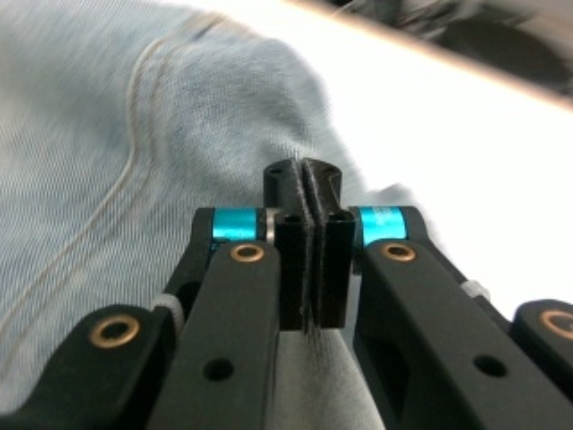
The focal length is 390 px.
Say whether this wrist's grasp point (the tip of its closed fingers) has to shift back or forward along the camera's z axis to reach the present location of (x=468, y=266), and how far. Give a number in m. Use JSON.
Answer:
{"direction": "forward", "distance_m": 0.097}

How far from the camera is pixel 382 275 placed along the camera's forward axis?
7.1 cm

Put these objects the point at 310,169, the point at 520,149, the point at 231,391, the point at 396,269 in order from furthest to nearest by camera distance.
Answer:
the point at 520,149, the point at 310,169, the point at 396,269, the point at 231,391

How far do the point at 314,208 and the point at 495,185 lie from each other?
20.0 centimetres

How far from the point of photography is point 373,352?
0.254ft

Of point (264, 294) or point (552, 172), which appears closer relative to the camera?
point (264, 294)

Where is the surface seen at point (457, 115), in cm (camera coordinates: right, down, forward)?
(12.5, -7.3, 29.1)

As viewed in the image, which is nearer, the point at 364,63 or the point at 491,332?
the point at 491,332

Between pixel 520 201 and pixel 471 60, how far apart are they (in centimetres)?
71.6

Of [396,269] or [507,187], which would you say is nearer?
[396,269]

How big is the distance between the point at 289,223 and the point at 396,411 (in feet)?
0.142

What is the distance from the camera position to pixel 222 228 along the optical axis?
0.090 metres

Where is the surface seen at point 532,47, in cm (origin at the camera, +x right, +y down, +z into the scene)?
(55.4, -37.8, 89.8)

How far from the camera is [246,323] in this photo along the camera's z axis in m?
0.059

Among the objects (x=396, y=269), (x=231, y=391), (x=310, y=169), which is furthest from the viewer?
(x=310, y=169)

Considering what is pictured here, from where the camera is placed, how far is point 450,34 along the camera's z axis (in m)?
0.891

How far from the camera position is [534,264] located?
0.712 feet

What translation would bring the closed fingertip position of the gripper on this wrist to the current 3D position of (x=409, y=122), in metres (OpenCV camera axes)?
(0.083, -0.071, 0.165)

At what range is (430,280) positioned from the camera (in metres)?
0.070

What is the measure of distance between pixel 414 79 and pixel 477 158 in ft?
0.293

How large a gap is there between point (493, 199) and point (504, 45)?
2.707ft

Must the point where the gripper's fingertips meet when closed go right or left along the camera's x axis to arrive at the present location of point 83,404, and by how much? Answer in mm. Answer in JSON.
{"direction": "left", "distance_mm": 28}

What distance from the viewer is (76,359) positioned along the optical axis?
51 millimetres

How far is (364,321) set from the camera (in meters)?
0.080

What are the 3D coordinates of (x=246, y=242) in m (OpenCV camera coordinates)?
(-0.008, 0.006, 0.081)

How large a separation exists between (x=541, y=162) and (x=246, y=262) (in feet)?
0.894

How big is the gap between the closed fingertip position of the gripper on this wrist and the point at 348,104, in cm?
19.3
